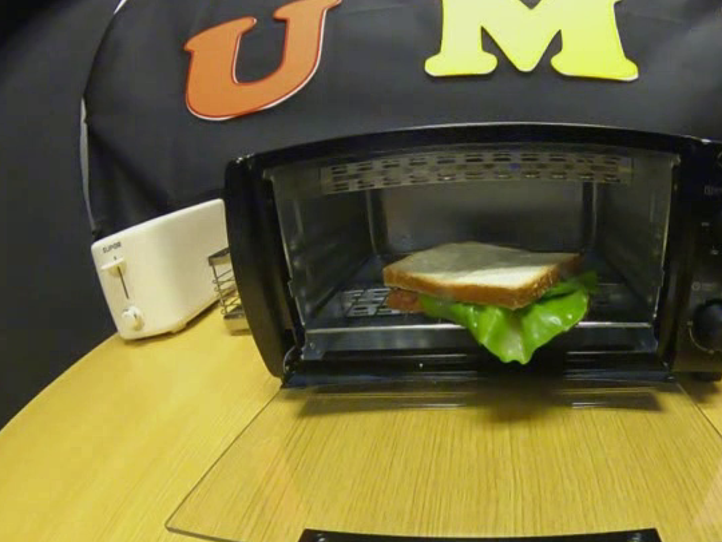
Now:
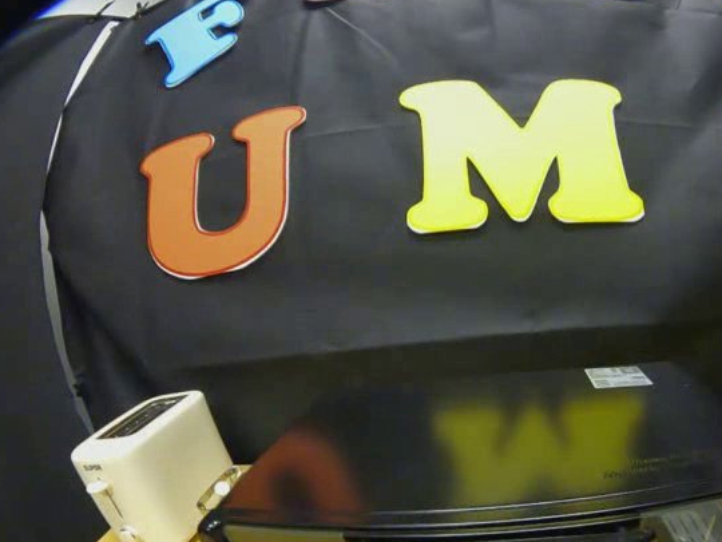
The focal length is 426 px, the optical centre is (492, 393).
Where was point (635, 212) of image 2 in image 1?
[630, 73]
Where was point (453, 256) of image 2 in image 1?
[463, 95]
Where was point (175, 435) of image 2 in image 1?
[195, 224]
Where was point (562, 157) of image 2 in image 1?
[565, 30]
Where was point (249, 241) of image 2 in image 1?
[281, 86]
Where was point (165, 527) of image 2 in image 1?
[170, 306]
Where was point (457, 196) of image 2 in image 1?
[471, 51]
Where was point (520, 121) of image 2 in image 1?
[530, 4]
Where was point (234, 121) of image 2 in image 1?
[275, 7]
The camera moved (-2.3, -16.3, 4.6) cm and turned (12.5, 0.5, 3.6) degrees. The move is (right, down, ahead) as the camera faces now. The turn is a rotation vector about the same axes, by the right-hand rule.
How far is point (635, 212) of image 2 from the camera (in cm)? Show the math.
In image 1: (630, 73)
Lens distortion: too large to triangulate
Estimated depth ≈ 49.0 cm
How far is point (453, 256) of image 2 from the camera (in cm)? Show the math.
In image 1: (463, 95)
Lens distortion: too large to triangulate
Estimated depth ≈ 49.0 cm
